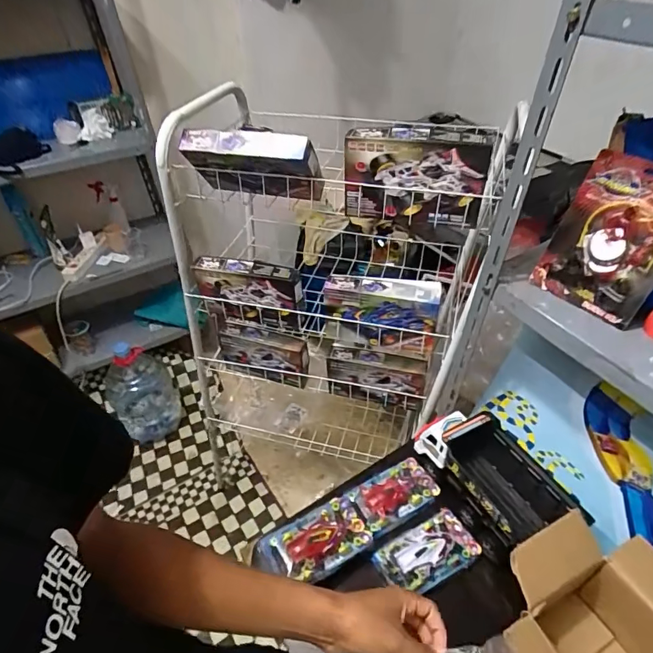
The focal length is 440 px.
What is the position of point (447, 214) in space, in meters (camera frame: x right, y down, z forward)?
(0.210, -0.196, 0.766)

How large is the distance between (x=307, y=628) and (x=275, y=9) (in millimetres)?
2173

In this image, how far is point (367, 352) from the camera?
3.375 feet

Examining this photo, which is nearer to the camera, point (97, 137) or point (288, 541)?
point (288, 541)

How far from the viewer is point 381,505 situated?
2.769 feet

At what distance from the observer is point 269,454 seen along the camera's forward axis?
71.68 inches

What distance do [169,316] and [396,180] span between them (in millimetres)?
1539

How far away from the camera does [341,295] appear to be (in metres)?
0.89

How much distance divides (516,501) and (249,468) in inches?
47.08

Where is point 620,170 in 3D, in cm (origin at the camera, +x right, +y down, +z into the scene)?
(40.1, -21.3, 60.0)

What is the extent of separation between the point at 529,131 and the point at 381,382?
62.0 centimetres

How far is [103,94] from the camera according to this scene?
1604mm

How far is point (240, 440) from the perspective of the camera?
185.6cm

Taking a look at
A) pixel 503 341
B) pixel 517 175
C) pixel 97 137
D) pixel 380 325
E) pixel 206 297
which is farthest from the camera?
pixel 97 137

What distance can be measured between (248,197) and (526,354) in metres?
0.80

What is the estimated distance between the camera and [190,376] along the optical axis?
7.047ft

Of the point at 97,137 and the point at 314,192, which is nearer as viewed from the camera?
the point at 314,192

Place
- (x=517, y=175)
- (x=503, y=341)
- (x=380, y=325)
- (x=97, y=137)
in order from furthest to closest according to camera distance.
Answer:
(x=97, y=137), (x=503, y=341), (x=380, y=325), (x=517, y=175)

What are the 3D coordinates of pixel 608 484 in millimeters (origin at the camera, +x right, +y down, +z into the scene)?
(525, 295, 820)

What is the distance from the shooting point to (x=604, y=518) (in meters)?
0.82

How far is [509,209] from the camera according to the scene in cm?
63.9

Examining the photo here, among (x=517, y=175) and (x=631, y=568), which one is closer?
(x=517, y=175)

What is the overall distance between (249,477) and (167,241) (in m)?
1.02
